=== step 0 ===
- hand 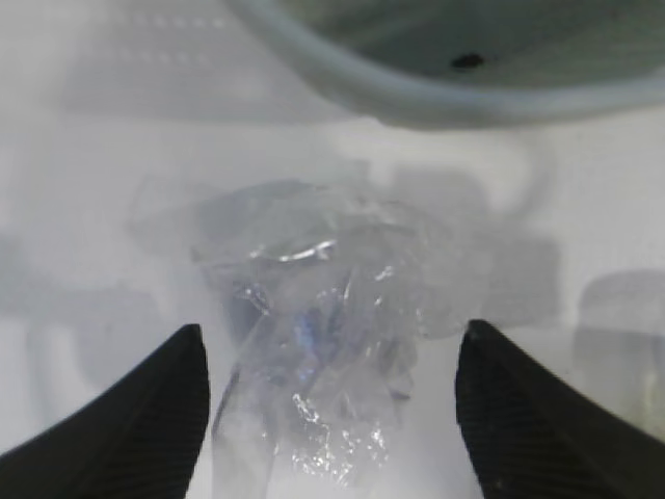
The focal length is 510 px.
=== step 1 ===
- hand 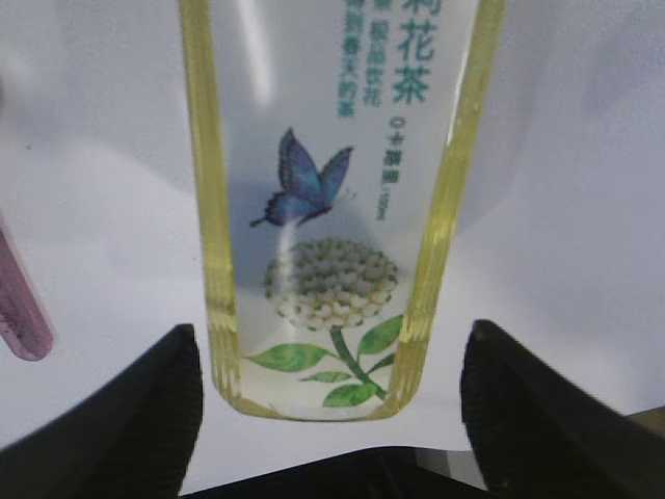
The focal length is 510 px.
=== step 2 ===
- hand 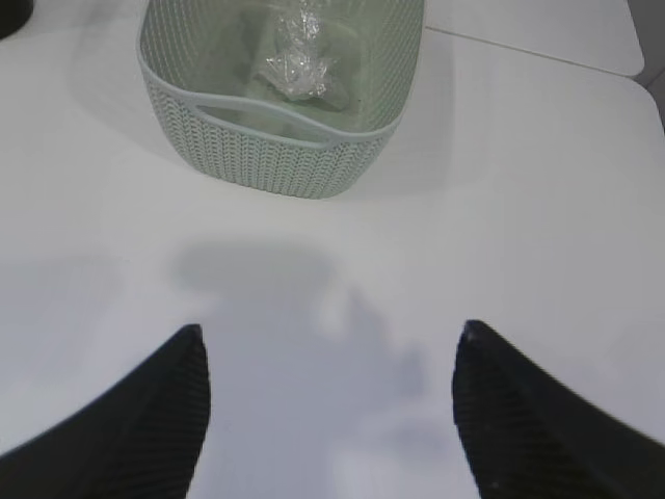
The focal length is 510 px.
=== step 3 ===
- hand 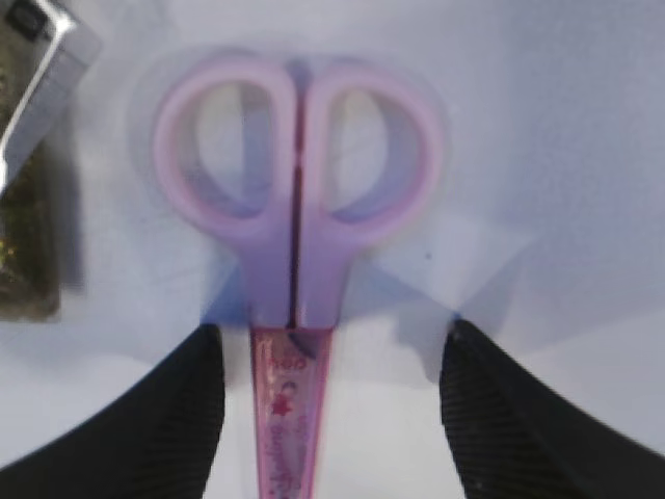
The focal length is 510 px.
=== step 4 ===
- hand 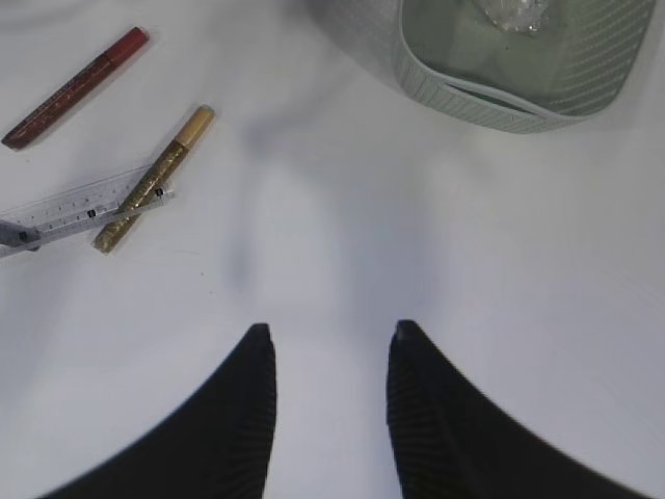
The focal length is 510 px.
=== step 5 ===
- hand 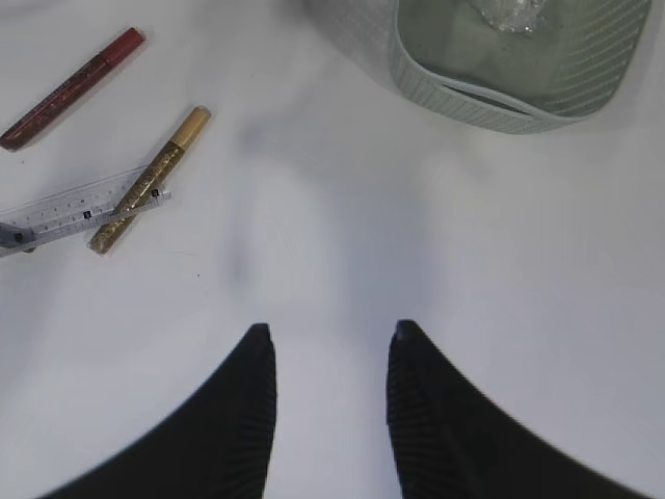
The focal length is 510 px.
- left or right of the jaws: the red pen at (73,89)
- Left.
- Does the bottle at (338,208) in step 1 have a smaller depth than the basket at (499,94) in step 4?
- Yes.
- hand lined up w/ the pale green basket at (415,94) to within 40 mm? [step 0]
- No.
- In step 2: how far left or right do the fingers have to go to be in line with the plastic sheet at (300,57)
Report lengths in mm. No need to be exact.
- Left by 15 mm.
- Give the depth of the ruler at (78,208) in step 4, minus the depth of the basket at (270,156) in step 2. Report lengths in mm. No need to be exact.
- 93 mm.
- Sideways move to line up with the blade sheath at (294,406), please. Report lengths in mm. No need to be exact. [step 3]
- Left by 8 mm.
